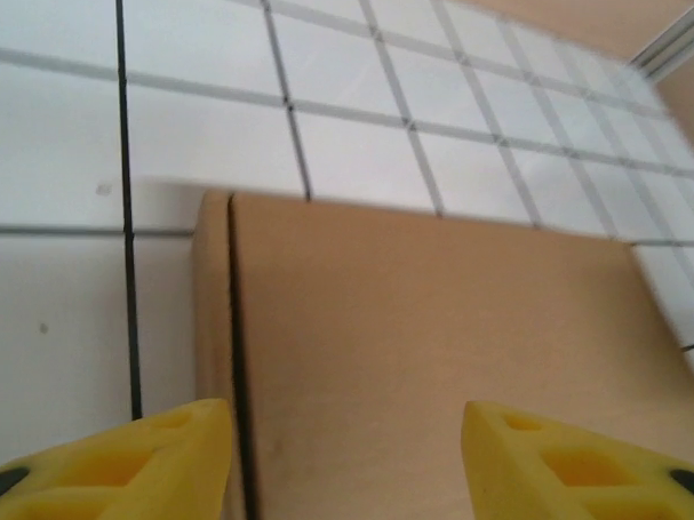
Please compare point <317, 321> and point <176, 264> and say which is nearer to the camera.
Answer: point <317, 321>
Please compare point <177, 441> and point <271, 37> and say which is nearer to the camera.
Answer: point <177, 441>
Please compare point <217, 470> and point <78, 183> and say which is nearer to the camera.
Answer: point <217, 470>
Tell me how far it is between point <78, 183> and point <217, 470>.
Answer: 0.177 meters
